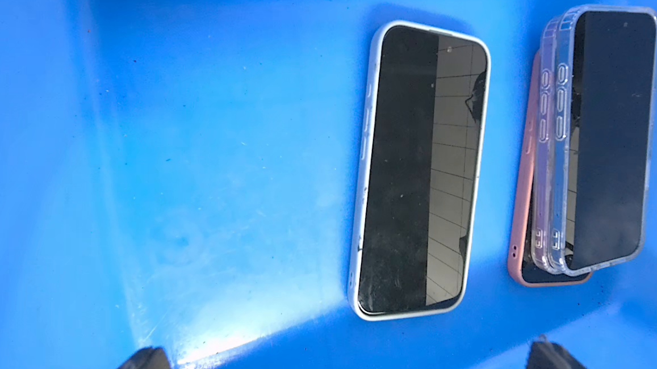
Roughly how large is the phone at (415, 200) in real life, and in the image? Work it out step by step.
True size ≈ 15.6 cm
Edge pixels: (403, 317), (434, 27)
Size in pixels = √((434 - 403)² + (317 - 27)²) = 292 px
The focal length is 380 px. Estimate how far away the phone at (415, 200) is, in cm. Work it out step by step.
Depth = focal length · true size / size in pixels = 380 · 15.6 / 292 = 20.3 cm
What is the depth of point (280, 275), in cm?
19.6
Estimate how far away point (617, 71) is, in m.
0.232
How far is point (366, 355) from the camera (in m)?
0.219
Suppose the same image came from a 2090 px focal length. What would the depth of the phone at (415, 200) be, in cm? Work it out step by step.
Depth = focal length · true size / size in pixels = 2090 · 15.6 / 292 = 111.7 cm
